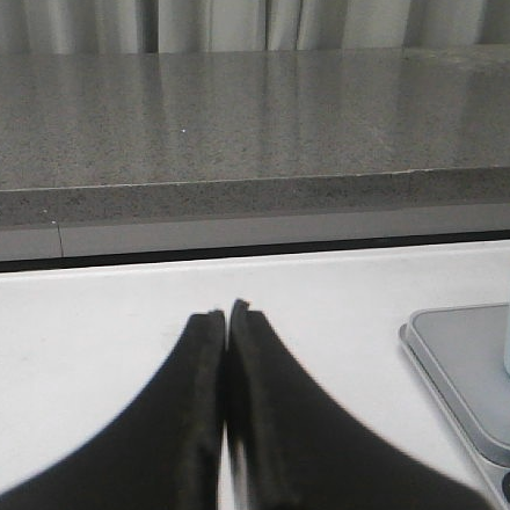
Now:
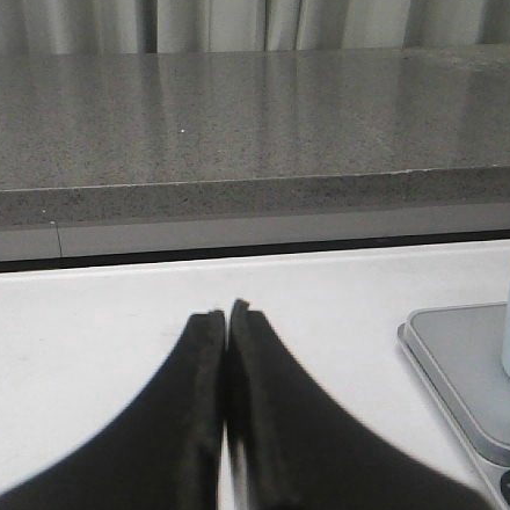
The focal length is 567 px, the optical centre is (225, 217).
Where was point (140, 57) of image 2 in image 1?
[141, 57]
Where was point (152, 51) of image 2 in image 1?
[153, 51]
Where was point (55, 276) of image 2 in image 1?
[56, 276]
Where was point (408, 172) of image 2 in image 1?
[409, 172]
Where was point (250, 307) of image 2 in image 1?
[250, 307]
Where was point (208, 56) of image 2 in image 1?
[209, 56]
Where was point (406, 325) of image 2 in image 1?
[407, 325]
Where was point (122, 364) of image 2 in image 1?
[123, 364]
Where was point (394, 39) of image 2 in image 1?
[395, 40]
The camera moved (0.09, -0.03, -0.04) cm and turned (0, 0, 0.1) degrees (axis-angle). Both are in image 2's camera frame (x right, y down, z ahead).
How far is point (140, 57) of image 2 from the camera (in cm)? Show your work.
In image 1: (141, 57)
Lens distortion: small
Without the rotation = (141, 57) rotated by (0, 0, -0.1) degrees = (141, 57)
Parallax in x = 141 - 140 = 1 px, too small to triangulate
Depth by eye ≈ 109.4 cm
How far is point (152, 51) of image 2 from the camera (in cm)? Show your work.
In image 1: (153, 51)
Lens distortion: small
Without the rotation = (153, 51) rotated by (0, 0, -0.1) degrees = (153, 51)
Parallax in x = 153 - 152 = 1 px, too small to triangulate
Depth by eye ≈ 115.2 cm
